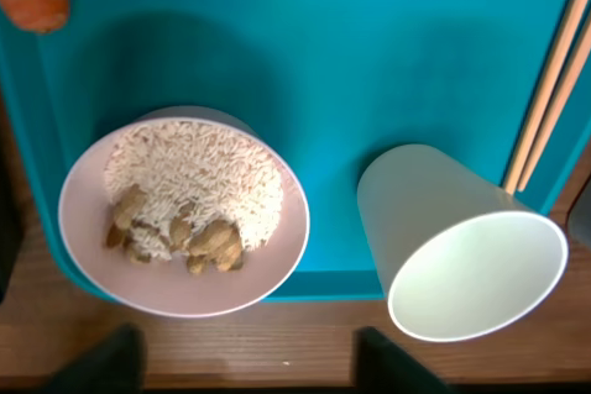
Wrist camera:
Is the bowl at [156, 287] still farther away than 28 centimeters along the line the tool tip is pointing? Reply YES or NO. NO
What direction, left or right, puts the gripper in line with the bowl? Left!
